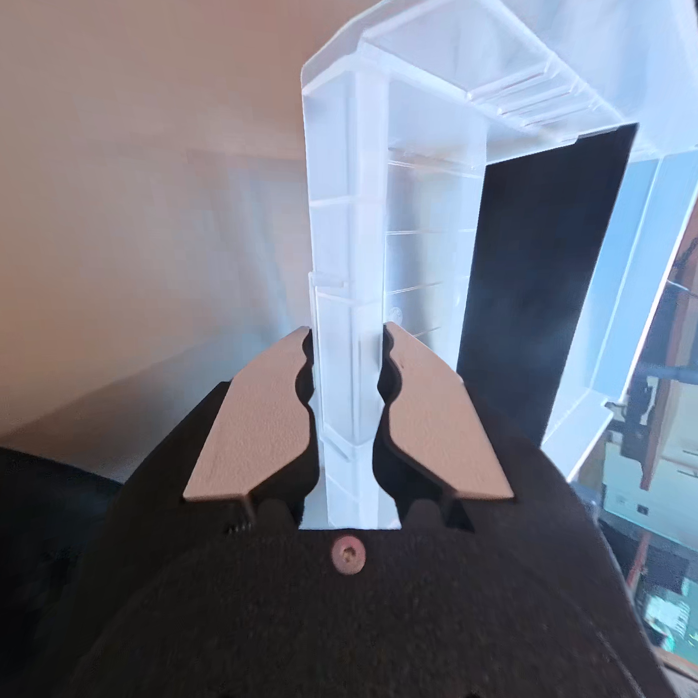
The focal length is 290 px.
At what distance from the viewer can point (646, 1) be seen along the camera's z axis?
86 mm

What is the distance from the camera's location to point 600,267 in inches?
11.56

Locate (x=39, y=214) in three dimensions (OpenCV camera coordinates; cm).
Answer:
(-10.6, -4.6, 10.0)

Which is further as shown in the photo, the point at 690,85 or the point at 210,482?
the point at 690,85

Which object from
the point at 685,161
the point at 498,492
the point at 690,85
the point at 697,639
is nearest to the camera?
the point at 498,492

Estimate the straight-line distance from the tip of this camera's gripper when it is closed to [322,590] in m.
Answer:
0.109

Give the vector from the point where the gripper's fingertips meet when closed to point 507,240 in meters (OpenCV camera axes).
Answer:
(0.112, -0.068, 0.061)

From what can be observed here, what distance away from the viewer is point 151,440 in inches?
5.17

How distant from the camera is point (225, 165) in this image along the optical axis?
5.22 inches

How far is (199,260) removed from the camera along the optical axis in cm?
13.2

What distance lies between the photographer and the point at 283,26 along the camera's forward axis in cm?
13.8

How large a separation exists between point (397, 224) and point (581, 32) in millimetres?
94

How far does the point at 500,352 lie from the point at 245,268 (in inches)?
7.51

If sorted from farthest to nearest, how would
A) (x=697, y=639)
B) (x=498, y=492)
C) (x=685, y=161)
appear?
(x=697, y=639) → (x=685, y=161) → (x=498, y=492)

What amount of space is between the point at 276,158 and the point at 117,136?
6.4 cm

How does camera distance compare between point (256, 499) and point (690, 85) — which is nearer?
point (256, 499)

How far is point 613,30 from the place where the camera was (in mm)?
91

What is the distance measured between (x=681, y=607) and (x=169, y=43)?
6.122 meters

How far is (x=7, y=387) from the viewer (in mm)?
102

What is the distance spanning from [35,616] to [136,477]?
0.308 feet

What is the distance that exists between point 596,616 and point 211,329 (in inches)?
5.87

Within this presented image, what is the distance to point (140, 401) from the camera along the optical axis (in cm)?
12.7

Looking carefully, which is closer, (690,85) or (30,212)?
(30,212)

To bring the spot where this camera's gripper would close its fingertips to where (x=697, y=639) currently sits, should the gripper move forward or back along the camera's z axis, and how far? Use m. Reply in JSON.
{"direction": "forward", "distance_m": 3.308}

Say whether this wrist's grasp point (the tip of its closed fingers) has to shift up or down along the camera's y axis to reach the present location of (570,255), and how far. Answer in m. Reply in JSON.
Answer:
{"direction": "up", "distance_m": 0.050}

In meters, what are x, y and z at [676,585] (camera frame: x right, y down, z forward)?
(2.685, 1.935, 2.399)

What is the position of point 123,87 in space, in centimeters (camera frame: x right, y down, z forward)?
(-8.3, -9.7, 10.8)
